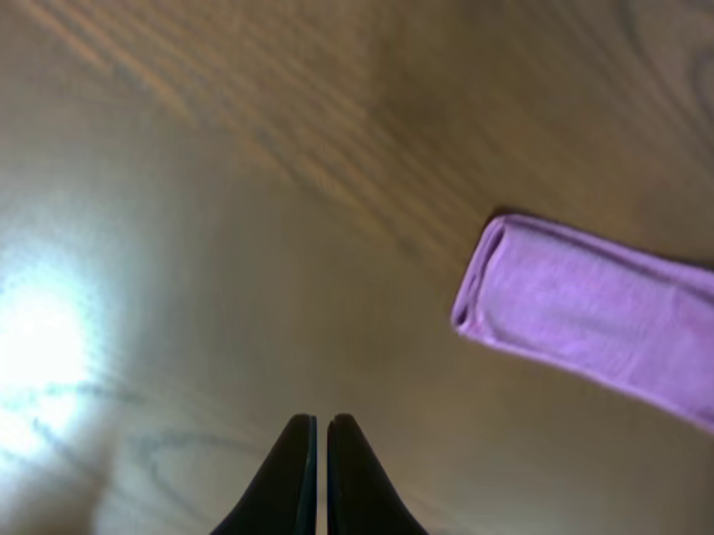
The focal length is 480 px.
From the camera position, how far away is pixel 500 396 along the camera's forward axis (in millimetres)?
407

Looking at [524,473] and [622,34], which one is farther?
[524,473]

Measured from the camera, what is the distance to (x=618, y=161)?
394mm

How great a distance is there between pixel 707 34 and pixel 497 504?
1.364 feet

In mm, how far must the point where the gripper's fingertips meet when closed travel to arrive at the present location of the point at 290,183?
251

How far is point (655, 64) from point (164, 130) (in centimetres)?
36.7

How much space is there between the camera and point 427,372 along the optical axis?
38.4cm

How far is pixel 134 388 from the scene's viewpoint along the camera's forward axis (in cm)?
32.3

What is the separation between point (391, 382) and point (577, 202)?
20.2cm

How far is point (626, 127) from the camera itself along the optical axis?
39.0 centimetres

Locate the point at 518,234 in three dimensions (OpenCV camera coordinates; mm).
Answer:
(123, -26, 382)

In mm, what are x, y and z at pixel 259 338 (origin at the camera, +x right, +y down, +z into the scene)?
(-70, 50, 341)

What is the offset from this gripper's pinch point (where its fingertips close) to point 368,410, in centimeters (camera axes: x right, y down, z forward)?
(1.7, 7.7, 28.1)

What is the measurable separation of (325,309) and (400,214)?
0.288 ft

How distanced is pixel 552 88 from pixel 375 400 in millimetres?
268

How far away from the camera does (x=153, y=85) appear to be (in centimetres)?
29.1

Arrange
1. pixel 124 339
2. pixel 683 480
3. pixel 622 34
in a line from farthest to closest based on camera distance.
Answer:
pixel 683 480 → pixel 622 34 → pixel 124 339

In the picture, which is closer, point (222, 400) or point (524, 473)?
point (222, 400)

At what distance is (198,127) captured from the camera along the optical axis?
30.3 cm

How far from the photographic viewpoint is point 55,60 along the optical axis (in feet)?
0.895

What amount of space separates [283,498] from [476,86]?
0.342 metres

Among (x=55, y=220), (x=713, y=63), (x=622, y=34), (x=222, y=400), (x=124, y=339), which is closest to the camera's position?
(x=55, y=220)

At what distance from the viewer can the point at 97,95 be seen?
11.13 inches

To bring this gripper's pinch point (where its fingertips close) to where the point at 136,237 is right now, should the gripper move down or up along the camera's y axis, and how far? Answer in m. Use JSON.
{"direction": "up", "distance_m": 0.054}

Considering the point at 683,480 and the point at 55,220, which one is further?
the point at 683,480

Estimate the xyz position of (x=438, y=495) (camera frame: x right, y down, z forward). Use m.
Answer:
(0.067, 0.192, 0.410)

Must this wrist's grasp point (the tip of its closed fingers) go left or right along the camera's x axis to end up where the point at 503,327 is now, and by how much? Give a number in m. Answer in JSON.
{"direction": "right", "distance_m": 0.124}
